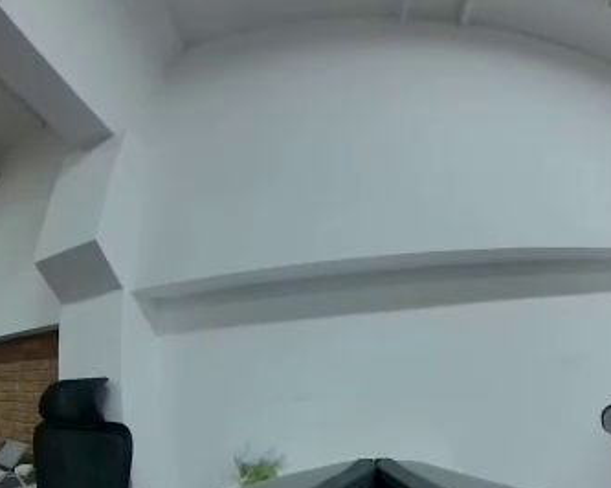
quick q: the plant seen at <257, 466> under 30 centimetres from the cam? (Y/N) N
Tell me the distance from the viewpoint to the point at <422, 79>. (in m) around 1.166 metres
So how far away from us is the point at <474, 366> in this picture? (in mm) around 781 millimetres
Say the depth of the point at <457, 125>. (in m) around 1.023 metres
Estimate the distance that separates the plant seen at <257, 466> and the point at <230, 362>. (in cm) around 38.7 centimetres
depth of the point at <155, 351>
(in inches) around 40.8 inches
